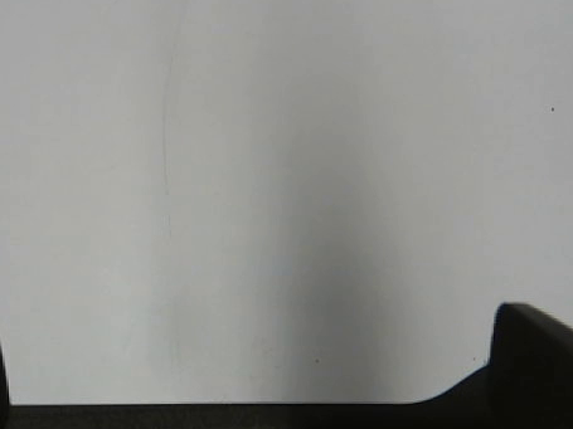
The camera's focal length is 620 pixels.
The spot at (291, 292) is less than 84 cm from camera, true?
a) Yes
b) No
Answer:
a) Yes
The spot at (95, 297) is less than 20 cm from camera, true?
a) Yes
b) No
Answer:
b) No
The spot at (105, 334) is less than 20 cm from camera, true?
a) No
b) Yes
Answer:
a) No
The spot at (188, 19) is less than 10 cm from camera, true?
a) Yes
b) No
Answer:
b) No
